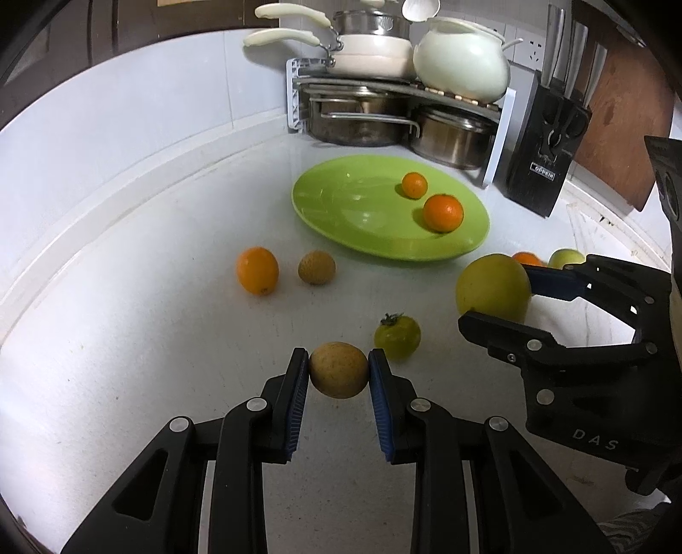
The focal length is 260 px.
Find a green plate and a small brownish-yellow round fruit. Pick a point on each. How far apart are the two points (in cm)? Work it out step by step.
Green plate: pixel (349, 199), depth ≈ 28.1 cm
Small brownish-yellow round fruit: pixel (339, 370), depth ≈ 10.4 cm
Offset across the image ≈ 13.5 cm
Depth offset = 28.1 - 10.4 = 17.7 cm
Total distance = √(offset across the image² + depth offset²) = √(13.5² + 17.7²) = 22.3 cm
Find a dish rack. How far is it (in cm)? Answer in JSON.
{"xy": [301, 70], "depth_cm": 37.2}
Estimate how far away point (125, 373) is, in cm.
14.2
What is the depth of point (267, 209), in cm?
27.6
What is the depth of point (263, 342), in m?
0.170
